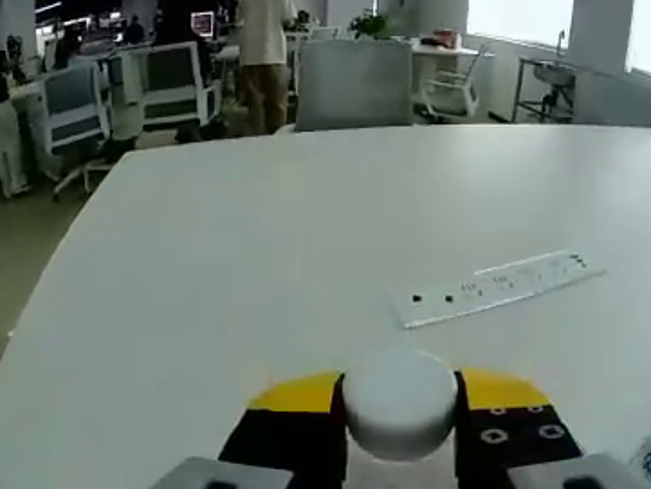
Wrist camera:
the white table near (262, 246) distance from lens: 47 centimeters.
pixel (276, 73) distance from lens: 237 centimeters.
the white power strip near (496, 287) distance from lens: 39 centimeters.
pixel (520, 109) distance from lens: 297 centimeters.
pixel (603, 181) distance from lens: 61 centimeters.
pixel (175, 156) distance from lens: 76 centimeters.
